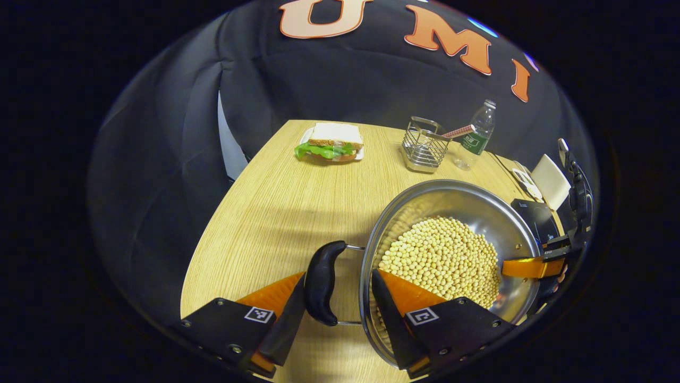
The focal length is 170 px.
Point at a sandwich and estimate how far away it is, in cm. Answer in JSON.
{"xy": [333, 144], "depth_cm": 29.0}
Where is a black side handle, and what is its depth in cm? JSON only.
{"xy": [320, 306], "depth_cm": 9.8}
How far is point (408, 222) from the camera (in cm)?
19.3
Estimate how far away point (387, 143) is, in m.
0.398
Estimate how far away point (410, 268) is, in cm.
16.0
